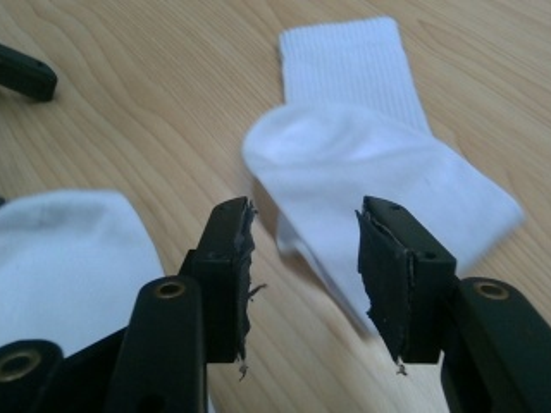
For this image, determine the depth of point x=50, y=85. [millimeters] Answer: Roughly 217 millimeters
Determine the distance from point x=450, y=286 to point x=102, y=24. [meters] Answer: Roughly 0.279 meters
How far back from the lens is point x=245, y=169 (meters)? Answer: Roughly 0.189 meters
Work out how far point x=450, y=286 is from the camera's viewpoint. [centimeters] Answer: Roughly 7.2 centimeters
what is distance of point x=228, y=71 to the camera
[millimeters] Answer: Roughly 223 millimeters
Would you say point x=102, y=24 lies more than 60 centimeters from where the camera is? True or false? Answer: False
